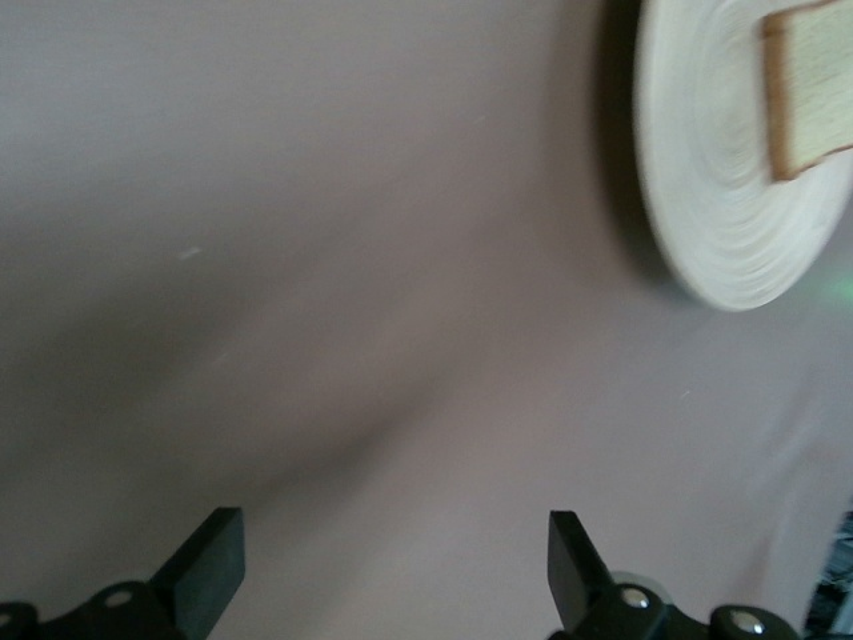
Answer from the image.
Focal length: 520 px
the bread lateral displacement relative to the gripper (cm): right by 26.8
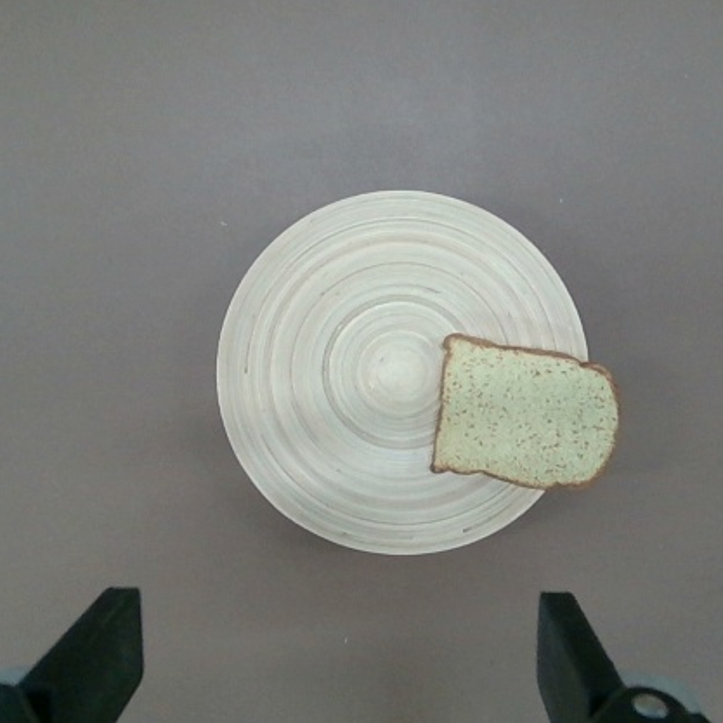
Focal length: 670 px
the bread at (527, 416) lateral displacement relative to the gripper (cm): right by 12.2
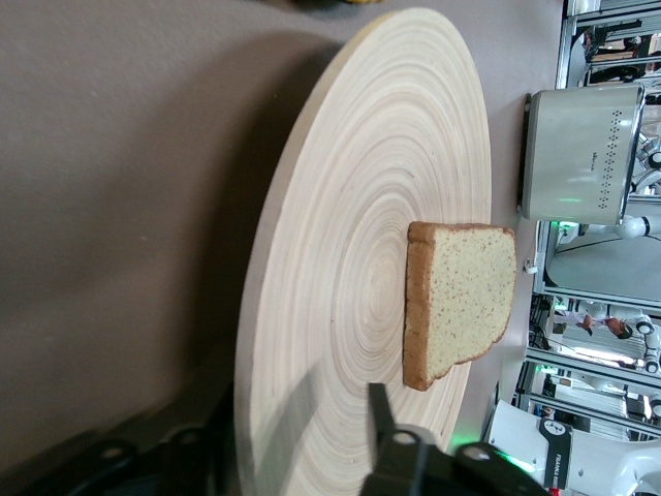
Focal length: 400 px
the bread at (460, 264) lateral displacement relative to the gripper (cm): right by 9.9
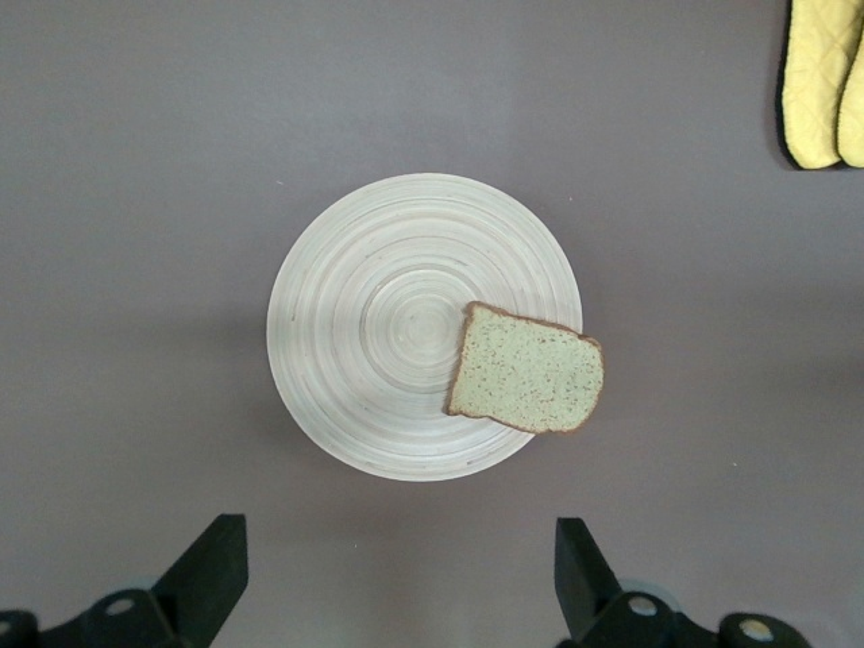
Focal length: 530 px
the plate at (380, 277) lateral displacement relative to the gripper (cm): left by 4.4
